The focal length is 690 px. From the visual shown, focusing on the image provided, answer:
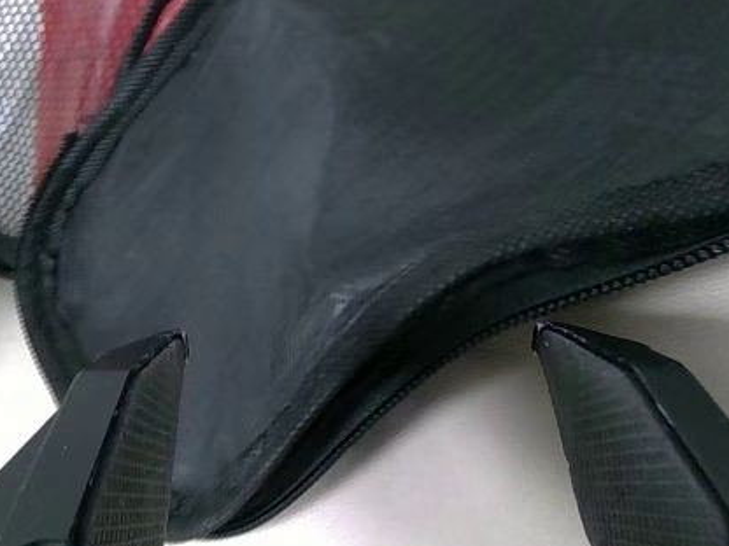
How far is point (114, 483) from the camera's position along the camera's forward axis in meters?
0.066

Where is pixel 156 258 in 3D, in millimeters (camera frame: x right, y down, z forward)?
(-60, -4, 195)

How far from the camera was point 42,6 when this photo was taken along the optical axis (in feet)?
0.758

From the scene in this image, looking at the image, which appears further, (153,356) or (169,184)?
(169,184)

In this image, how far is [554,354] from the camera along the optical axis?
0.341 ft

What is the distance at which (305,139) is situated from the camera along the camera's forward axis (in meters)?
0.170

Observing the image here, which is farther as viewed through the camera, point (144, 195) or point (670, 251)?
point (144, 195)

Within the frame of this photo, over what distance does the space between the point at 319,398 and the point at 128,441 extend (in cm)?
6.2

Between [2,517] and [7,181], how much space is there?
209 millimetres

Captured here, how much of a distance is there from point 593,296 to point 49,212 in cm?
17.3

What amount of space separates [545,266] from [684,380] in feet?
0.114

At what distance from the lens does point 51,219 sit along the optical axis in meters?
0.216

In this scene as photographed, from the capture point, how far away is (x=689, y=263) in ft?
0.356

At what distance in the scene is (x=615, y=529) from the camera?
0.276 ft

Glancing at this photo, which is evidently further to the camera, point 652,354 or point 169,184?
point 169,184

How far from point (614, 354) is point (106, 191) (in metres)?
0.172

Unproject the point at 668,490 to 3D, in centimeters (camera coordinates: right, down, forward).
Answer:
(3.1, 2.2, 7.3)

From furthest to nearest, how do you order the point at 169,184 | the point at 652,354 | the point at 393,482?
the point at 169,184, the point at 393,482, the point at 652,354

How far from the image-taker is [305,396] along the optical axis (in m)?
0.133

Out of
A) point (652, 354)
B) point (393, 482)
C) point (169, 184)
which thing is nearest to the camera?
point (652, 354)

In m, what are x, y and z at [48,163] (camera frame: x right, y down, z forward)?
(-0.109, -0.038, 0.229)

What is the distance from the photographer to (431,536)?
13.1 cm

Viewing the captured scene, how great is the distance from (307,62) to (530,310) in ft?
0.312
